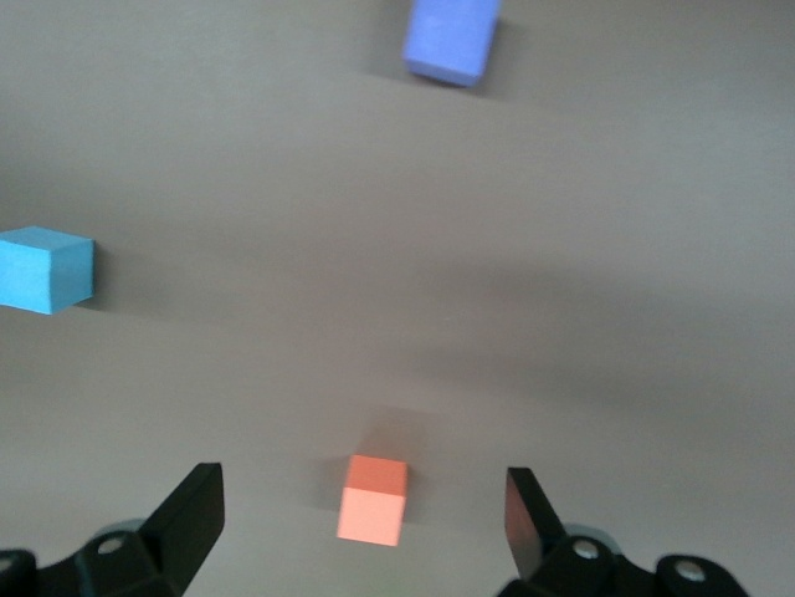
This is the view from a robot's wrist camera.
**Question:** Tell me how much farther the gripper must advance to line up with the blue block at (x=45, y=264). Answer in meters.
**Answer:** That'd be 0.266 meters.

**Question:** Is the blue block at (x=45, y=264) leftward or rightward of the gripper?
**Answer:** I'm going with left.

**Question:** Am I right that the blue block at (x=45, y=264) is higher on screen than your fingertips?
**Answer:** Yes.

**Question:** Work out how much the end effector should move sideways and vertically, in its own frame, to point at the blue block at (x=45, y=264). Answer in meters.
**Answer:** It's 0.299 meters to the left and 0.061 meters up in the gripper's frame.

